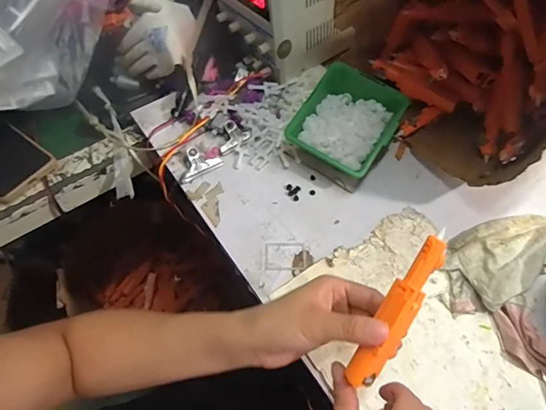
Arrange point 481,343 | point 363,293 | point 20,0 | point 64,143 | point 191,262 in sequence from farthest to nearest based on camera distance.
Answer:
point 191,262 → point 64,143 → point 20,0 → point 481,343 → point 363,293

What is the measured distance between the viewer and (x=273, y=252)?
459 mm

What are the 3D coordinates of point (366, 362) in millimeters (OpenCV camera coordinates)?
(67, 113, 288)

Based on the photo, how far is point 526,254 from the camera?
426mm

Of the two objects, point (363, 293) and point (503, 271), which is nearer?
point (363, 293)

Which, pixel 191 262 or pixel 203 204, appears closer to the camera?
pixel 203 204

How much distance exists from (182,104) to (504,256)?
1.406 ft

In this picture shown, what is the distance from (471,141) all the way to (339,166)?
179 millimetres

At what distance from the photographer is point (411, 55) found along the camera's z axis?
0.538m

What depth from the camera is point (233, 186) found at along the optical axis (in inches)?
19.72

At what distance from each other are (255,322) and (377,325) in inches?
3.66

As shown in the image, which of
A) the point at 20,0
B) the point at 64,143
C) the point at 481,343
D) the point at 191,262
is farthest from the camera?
the point at 191,262

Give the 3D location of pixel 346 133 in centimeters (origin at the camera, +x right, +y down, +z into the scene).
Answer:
(8.9, -8.7, 49.0)

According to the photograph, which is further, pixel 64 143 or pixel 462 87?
pixel 64 143

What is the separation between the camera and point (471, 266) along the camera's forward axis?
16.99 inches

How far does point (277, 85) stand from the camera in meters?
0.551

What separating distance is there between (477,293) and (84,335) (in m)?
0.386

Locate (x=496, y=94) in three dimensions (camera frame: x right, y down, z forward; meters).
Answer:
(0.280, -0.138, 0.490)

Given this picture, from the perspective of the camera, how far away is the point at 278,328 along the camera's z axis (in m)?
0.309

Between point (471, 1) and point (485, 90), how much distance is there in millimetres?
110

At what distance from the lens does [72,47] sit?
59.2 centimetres

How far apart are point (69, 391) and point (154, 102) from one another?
353mm

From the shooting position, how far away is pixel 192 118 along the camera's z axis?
53.1 centimetres
